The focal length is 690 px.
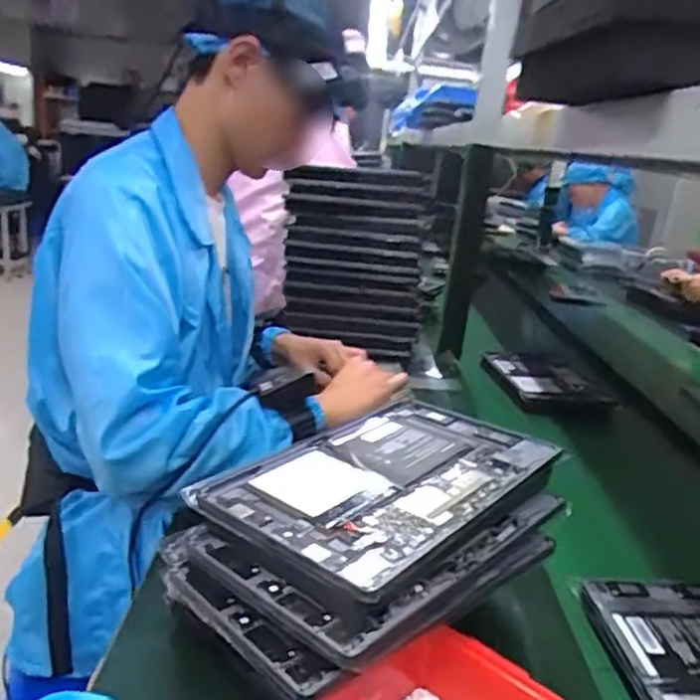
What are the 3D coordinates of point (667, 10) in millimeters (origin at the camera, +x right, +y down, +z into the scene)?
(260, -278, 561)

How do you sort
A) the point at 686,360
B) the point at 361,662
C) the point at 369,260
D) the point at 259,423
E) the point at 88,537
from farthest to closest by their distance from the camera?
the point at 686,360 > the point at 369,260 > the point at 88,537 > the point at 259,423 > the point at 361,662

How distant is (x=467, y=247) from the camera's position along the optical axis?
4.049 ft

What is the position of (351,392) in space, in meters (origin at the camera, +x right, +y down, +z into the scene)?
(0.002, 0.053, 0.854)

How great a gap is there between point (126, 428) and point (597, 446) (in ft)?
2.413

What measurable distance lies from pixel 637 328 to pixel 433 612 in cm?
175.2

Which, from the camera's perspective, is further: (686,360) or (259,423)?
(686,360)

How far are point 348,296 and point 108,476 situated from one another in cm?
67.7

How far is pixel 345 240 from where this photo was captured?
1281 millimetres

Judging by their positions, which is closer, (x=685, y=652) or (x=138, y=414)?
(x=685, y=652)

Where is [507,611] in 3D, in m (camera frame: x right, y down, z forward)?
(0.143, 0.237, 0.624)

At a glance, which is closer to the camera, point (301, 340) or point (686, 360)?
point (301, 340)

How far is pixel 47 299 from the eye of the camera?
816 mm

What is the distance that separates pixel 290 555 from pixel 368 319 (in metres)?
0.886

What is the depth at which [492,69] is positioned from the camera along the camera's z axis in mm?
1208

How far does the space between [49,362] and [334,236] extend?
62.0cm

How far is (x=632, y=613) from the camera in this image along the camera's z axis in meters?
0.612

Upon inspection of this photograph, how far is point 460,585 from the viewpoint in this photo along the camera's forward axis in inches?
17.61

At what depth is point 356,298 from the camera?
1.282m

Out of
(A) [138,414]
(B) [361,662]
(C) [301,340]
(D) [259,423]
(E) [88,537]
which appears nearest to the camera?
(B) [361,662]

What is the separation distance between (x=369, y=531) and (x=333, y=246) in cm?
86.3

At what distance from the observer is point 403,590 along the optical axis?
1.418 ft

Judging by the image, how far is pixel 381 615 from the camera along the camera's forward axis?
415 mm
